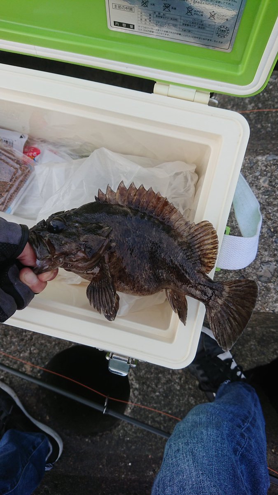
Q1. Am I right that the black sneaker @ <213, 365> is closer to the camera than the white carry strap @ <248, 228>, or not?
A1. Nope.

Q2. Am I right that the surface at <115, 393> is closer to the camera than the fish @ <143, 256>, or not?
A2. Nope.

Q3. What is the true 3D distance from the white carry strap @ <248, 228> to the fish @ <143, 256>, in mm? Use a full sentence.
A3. The 3D distance between the white carry strap @ <248, 228> and the fish @ <143, 256> comes to 127mm.

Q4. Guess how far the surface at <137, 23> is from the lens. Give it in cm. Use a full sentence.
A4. The z-distance from the camera to the surface at <137, 23> is 32.4cm.

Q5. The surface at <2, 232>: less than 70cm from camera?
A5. Yep.

